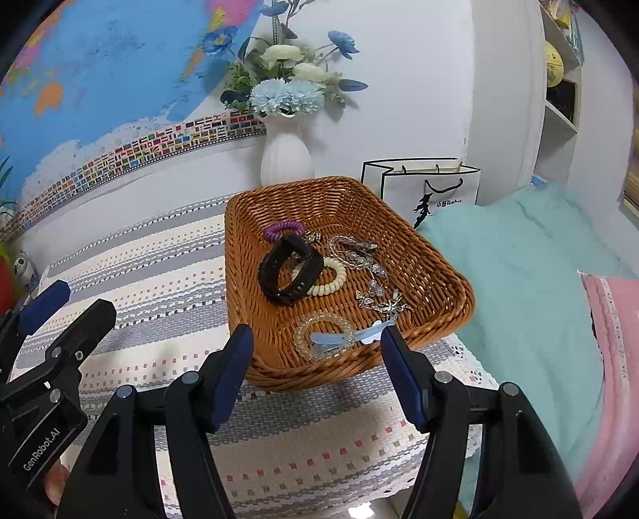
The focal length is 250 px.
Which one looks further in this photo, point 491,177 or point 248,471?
point 491,177

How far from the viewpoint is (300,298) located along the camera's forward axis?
0.23m

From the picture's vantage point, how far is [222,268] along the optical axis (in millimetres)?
313

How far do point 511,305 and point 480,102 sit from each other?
0.62 m

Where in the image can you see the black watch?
(290, 276)

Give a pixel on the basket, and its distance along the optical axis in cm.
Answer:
(437, 258), 21.0 cm

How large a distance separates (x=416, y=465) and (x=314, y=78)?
466 mm

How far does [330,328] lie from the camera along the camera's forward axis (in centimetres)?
21.3

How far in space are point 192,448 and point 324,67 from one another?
50.5cm

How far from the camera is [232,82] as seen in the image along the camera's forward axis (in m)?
0.31

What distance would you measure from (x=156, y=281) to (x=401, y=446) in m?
0.35

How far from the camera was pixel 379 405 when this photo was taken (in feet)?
0.57

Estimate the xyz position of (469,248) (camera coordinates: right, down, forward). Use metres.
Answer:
(0.199, -0.023, 0.280)

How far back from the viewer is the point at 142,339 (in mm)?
223

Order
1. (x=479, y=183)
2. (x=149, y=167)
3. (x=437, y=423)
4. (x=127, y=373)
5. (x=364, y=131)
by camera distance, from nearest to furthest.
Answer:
1. (x=437, y=423)
2. (x=127, y=373)
3. (x=149, y=167)
4. (x=364, y=131)
5. (x=479, y=183)

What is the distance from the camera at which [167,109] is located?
314mm

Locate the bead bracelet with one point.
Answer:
[324, 337]

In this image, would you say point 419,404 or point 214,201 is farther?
point 214,201

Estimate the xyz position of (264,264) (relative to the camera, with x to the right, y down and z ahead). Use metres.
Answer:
(-0.057, -0.001, 0.253)

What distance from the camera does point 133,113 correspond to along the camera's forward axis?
28.7cm
